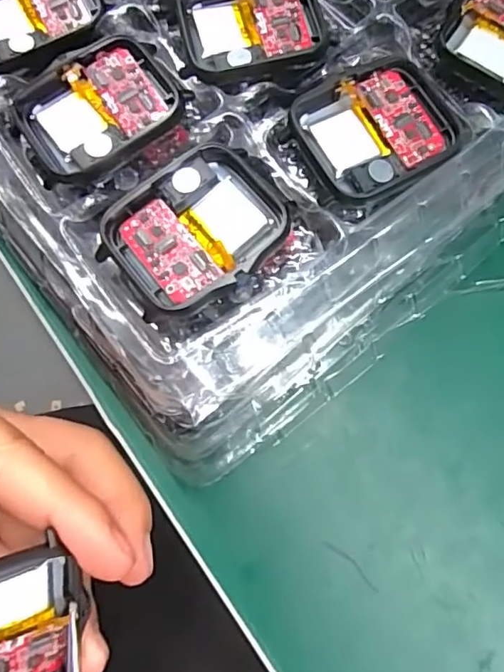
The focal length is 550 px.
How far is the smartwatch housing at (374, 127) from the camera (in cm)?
15.5
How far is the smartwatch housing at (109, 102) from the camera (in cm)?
16.0
